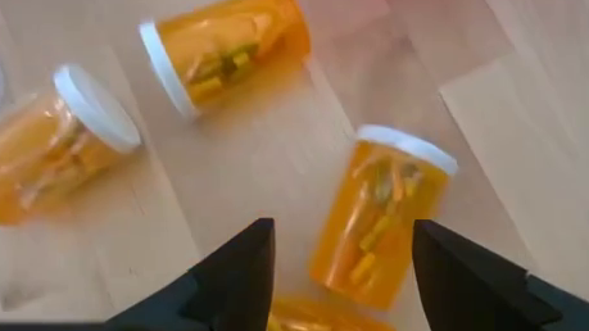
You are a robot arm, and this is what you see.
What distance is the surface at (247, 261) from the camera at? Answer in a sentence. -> The z-distance from the camera to the surface at (247, 261) is 8.2 centimetres.
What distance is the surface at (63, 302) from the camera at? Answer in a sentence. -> The z-distance from the camera to the surface at (63, 302) is 19.8 centimetres.
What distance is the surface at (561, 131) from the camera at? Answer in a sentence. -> The z-distance from the camera to the surface at (561, 131) is 20.4 centimetres.
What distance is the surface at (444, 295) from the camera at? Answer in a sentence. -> The z-distance from the camera to the surface at (444, 295) is 8.7 centimetres.
